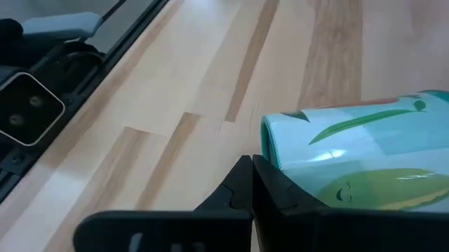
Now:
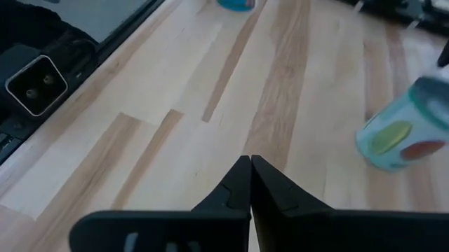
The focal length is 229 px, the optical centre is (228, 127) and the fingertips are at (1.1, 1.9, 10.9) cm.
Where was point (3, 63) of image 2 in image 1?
out of view
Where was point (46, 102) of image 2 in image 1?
[41, 128]
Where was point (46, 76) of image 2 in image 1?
[33, 97]
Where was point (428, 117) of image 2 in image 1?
out of view
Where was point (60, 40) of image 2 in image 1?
[49, 55]
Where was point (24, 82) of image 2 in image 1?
[5, 108]
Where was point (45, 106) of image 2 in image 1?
[40, 132]
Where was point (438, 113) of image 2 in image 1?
out of view
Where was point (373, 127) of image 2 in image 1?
out of view
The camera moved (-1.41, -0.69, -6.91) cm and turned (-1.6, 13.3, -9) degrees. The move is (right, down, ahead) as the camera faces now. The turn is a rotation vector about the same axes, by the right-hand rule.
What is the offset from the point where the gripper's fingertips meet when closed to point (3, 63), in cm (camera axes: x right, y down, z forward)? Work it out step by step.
In image 1: out of view, so can't triangulate
Depth ~ 17.6 cm
Right of the camera ~ -17.5 cm
Down from the camera ~ -5.0 cm
Offset = (right, down, depth) - fingertips = (-17.5, -5.0, 17.6) - (1.1, 1.9, 10.9) = (-18.6, -6.9, 6.7) cm
Between the fingers? no
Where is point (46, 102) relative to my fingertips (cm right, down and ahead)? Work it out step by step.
In image 1: (41, 128)
Lens distortion: small
Corrected for the turn = (41, 128) rotated by (1.6, -13.3, 9) degrees = (-68, 79)
Disparity in x = -68 - 46 = -114 px
Pixels from centre = -68 - 228 = -296 px
Depth = (focal length * move right - pixels from centre * move ahead) / disparity = (229 * (-1.41) - (-296) * (-6.91)) / (-114) = (-322.89 - 2045.36) / (-114) = -2368.25 / (-114) = 20.8 cm
Right of the camera ~ -16.8 cm
Down from the camera ~ -2.3 cm
Offset = (right, down, depth) - fingertips = (-16.8, -2.3, 20.8) - (1.1, 1.9, 10.9) = (-17.9, -4.2, 9.9) cm
Between the fingers? no
